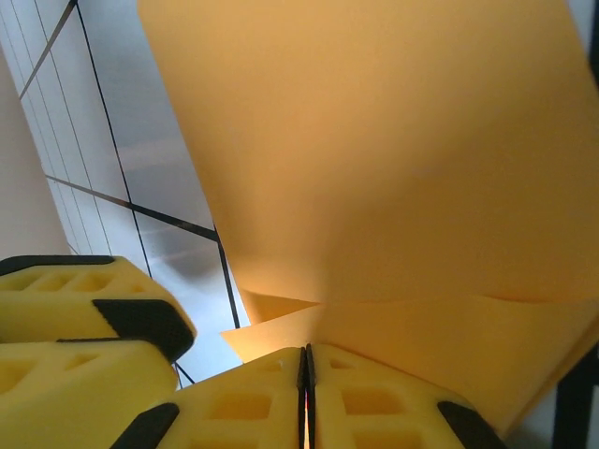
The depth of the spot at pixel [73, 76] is 21.7 cm.
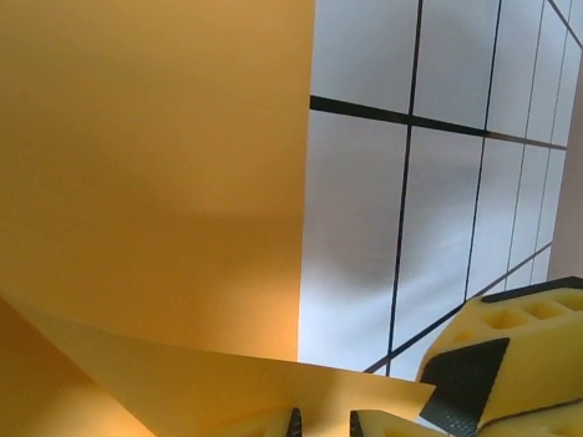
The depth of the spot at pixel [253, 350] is 13.5 cm.
